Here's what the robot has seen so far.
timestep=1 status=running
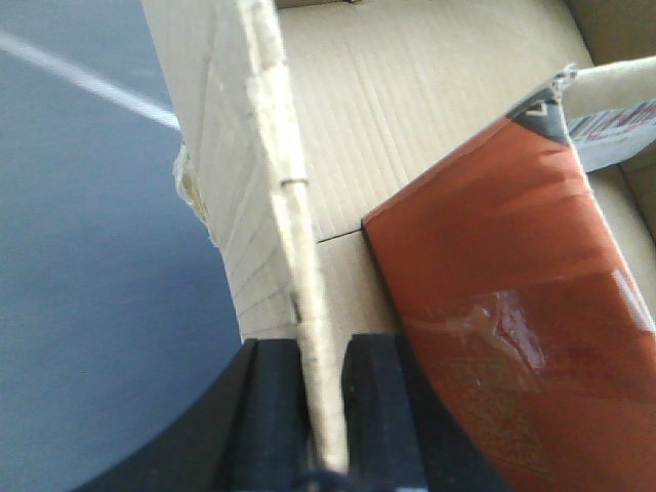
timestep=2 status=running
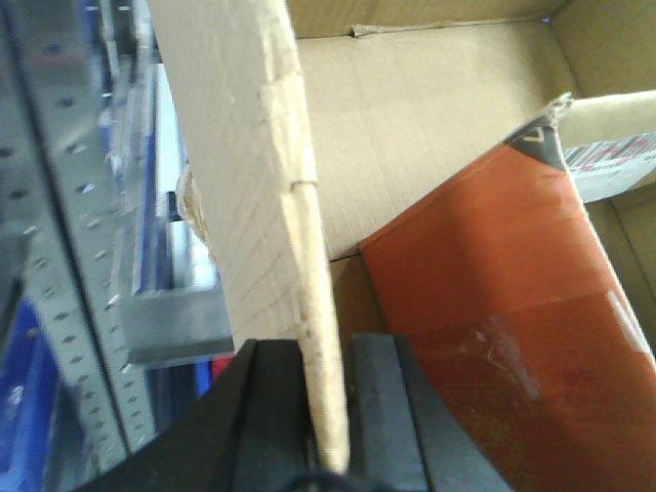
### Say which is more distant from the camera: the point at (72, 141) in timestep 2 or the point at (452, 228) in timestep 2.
point at (72, 141) in timestep 2

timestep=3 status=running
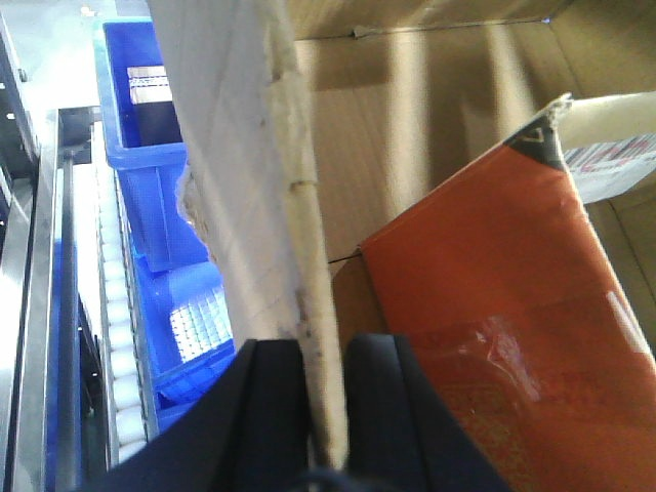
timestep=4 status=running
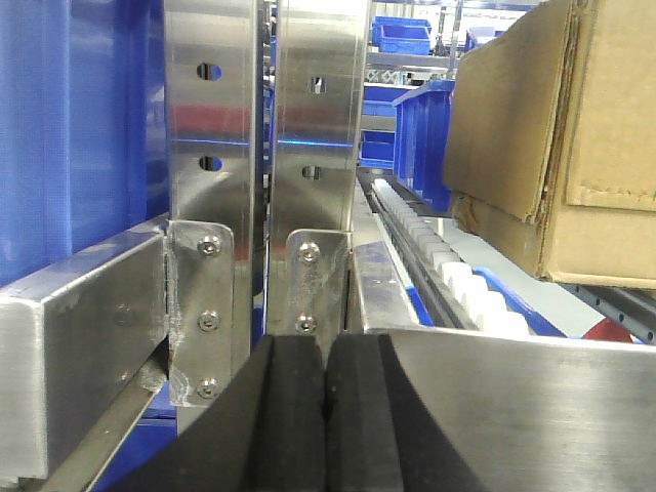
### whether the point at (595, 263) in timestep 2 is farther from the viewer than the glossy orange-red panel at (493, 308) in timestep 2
no

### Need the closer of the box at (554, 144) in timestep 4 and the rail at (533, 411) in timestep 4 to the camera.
rail

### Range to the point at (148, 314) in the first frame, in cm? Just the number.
51.9

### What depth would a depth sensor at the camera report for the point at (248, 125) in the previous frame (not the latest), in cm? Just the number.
10.8

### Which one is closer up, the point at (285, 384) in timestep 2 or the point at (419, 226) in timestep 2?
point at (285, 384) in timestep 2

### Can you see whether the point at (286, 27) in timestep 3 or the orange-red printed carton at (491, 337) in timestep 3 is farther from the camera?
orange-red printed carton at (491, 337) in timestep 3

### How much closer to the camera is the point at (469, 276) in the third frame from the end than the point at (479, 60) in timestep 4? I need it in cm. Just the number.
31.5

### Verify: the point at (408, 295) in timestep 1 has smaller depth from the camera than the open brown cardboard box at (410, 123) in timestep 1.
yes

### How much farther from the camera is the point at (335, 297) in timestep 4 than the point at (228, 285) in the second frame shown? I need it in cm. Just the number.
12.1

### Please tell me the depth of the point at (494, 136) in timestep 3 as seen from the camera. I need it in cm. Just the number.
35.7

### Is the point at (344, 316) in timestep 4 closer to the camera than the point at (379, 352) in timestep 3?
no

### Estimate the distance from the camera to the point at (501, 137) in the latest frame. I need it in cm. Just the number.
41.5

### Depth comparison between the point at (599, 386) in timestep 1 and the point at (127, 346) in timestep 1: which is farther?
point at (127, 346) in timestep 1

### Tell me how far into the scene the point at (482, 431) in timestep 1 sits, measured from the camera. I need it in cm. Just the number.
22.6

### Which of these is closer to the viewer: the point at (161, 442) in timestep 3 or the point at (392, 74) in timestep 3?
point at (161, 442) in timestep 3

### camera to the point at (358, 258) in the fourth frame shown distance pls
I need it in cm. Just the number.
24.9

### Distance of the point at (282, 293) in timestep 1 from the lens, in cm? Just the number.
10.2

